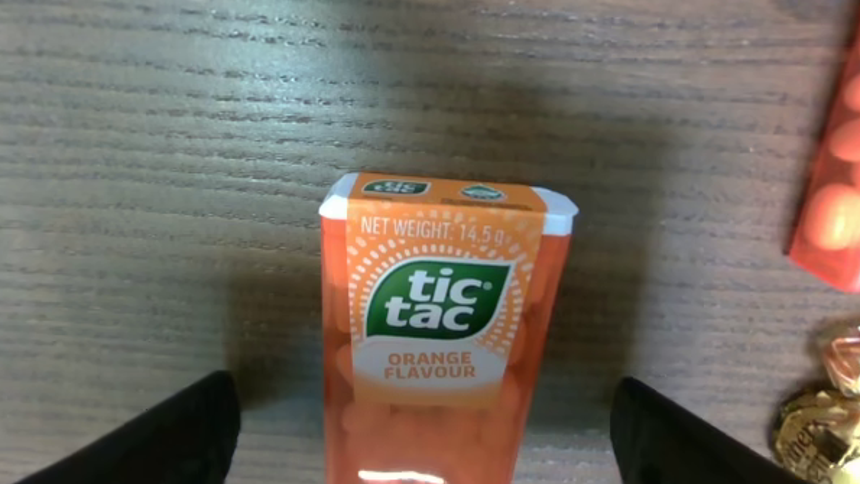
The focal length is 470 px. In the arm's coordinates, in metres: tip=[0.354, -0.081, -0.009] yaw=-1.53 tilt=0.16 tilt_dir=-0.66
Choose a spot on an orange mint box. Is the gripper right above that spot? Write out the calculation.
Orange mint box: pixel (447, 334)
Spot straight below the gripper: (416, 405)
Error right in the picture: about 0.005 m
Error up in the picture: about 0.024 m
Picture right, in the arm's axes = (cos(yaw), sin(yaw)) = (cos(-1.53), sin(-1.53)) = (0.041, -0.999)
Picture up, in the arm's axes = (-sin(yaw), cos(yaw)) = (0.999, 0.041)
Move = error right * picture right + error up * picture up = 0.005 * (0.041, -0.999) + 0.024 * (0.999, 0.041) = (0.024, -0.004) m
New position = tip + move = (0.354, -0.081) + (0.024, -0.004) = (0.378, -0.085) m
Length of the move = sqrt(0.024^2 + (-0.004)^2) = 0.024 m
Lined up (within 0.02 m)? 0.024 >= 0.02, so no
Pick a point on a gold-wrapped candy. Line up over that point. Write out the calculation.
Gold-wrapped candy: pixel (830, 419)
Spot straight below the gripper: (416, 405)
Error right in the picture: about 0.087 m
Error up in the picture: about -0.005 m
Picture right, in the arm's axes = (cos(yaw), sin(yaw)) = (cos(-1.53), sin(-1.53)) = (0.041, -0.999)
Picture up, in the arm's axes = (-sin(yaw), cos(yaw)) = (0.999, 0.041)
Move = error right * picture right + error up * picture up = 0.087 * (0.041, -0.999) + (-0.005) * (0.999, 0.041) = (-0.001, -0.087) m
New position = tip + move = (0.354, -0.081) + (-0.001, -0.087) = (0.353, -0.168) m
Length of the move = sqrt((-0.001)^2 + (-0.087)^2) = 0.087 m
Lined up already (within 0.02 m)? 0.087 >= 0.02, so no
